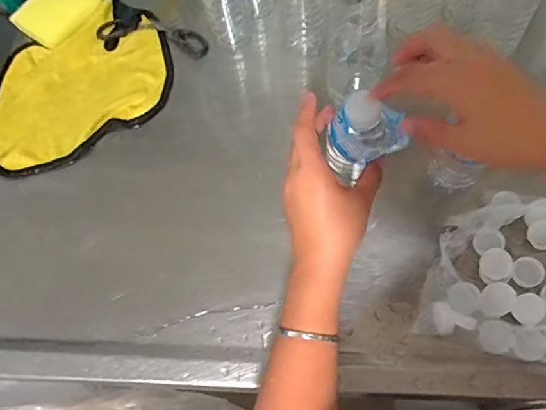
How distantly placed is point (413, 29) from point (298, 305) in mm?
432

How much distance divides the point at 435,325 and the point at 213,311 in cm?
22.9

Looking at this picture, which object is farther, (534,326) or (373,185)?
(534,326)

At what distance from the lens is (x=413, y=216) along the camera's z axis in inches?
21.97

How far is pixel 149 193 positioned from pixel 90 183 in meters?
0.071

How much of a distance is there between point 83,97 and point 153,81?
89 millimetres

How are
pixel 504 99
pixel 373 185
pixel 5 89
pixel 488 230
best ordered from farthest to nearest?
pixel 5 89
pixel 488 230
pixel 373 185
pixel 504 99

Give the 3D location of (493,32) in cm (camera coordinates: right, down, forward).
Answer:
(28.6, -22.3, 62.3)

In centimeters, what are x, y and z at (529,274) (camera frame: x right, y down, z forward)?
(26.2, 7.1, 48.4)

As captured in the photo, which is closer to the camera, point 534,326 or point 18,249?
point 534,326

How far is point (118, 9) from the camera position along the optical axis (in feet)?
2.237

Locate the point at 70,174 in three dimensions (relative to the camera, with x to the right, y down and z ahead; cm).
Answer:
(-24.1, -3.6, 60.9)

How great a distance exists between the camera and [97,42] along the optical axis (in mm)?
667

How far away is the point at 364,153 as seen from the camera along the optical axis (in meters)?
0.417

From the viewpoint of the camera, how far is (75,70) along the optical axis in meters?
0.655

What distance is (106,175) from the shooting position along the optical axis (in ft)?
1.995

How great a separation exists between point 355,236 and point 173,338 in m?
0.227

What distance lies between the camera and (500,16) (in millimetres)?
611

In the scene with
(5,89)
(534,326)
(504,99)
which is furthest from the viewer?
(5,89)

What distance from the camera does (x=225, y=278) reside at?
1.784 ft

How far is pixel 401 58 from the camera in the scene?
14.84 inches

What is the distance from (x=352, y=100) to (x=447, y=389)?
0.281m

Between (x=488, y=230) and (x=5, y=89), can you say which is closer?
(x=488, y=230)
